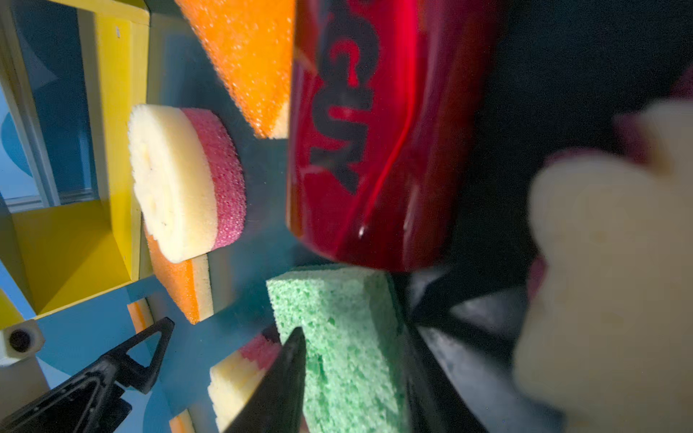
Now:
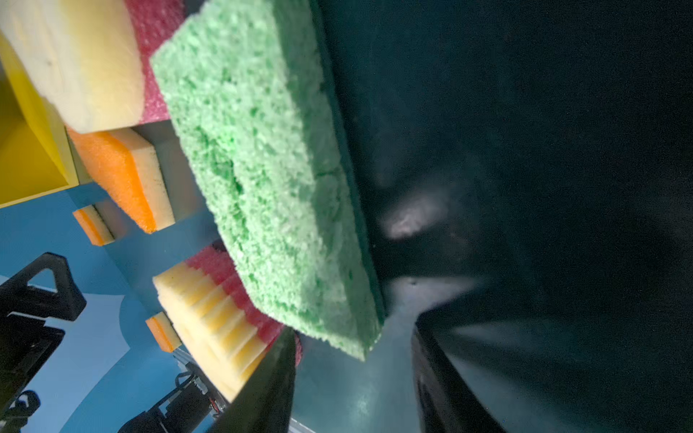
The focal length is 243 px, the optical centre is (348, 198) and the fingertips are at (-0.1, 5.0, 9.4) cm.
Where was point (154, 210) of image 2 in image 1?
[199, 304]
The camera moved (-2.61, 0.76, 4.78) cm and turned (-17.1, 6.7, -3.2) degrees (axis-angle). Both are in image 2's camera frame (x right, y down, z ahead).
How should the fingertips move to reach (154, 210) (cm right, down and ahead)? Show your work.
Same point in image 1: (199, 304)
Lens distortion: small, but non-square pixels can throw off triangulation
Depth by eye ≈ 18.6 cm
Right of the camera = (x − centre x) × depth / focal length = (154 − 348) × 18.6 / 243 = -14.8 cm
Down from the camera = (y − centre y) × depth / focal length = (210 − 198) × 18.6 / 243 = 0.9 cm
From the fingertips = (right, down, depth) − fingertips = (-14.8, 0.9, 18.6) − (-0.1, 5.0, 9.4) = (-14.7, -4.1, 9.2) cm
Is that point where the fingertips would close? no
